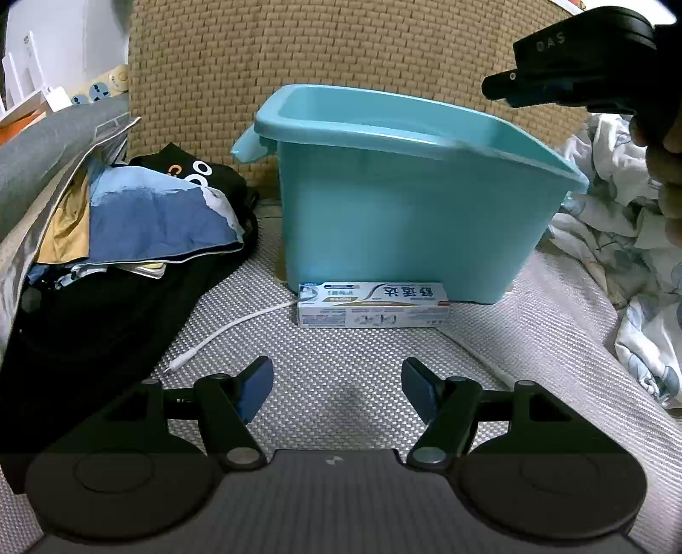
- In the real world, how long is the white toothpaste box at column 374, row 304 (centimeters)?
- In the real world, the longest dimension of the white toothpaste box at column 374, row 304 is about 12.0cm.
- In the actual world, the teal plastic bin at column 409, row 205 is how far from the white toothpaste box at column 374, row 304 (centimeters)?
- The teal plastic bin at column 409, row 205 and the white toothpaste box at column 374, row 304 are 8.0cm apart.
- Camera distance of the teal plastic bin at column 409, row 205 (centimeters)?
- The z-distance from the camera to the teal plastic bin at column 409, row 205 is 21.1cm.
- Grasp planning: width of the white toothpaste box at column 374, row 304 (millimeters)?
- To grasp the white toothpaste box at column 374, row 304, the gripper must open about 37mm.
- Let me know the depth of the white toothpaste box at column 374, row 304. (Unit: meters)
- Along the camera's viewing axis, the white toothpaste box at column 374, row 304 is 0.244m out.
